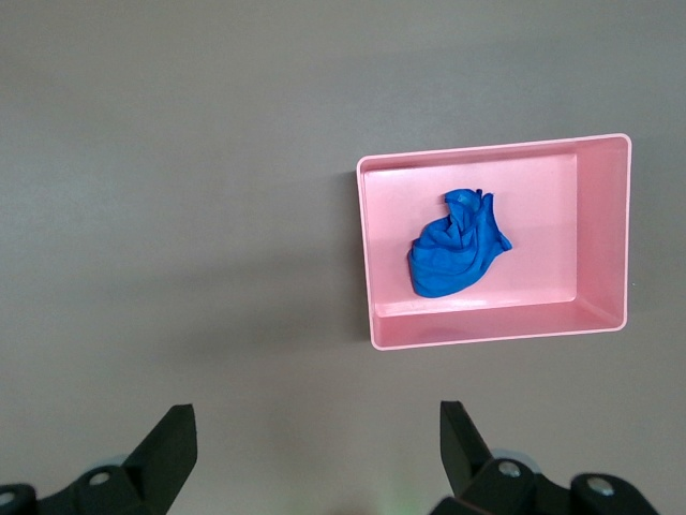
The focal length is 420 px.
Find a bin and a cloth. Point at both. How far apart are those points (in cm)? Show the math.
Bin: pixel (471, 326), depth ≈ 56.7 cm
Cloth: pixel (460, 246), depth ≈ 57.5 cm
Difference in the image plane ≈ 11.1 cm
Depth difference = 57.5 − 56.7 = 0.8 cm
Straight-line distance = √(difference in the image plane² + depth difference²) = √(11.1² + 0.8²) = 11.1 cm
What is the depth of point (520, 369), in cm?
63.3
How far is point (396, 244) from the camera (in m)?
0.60
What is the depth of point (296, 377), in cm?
64.4
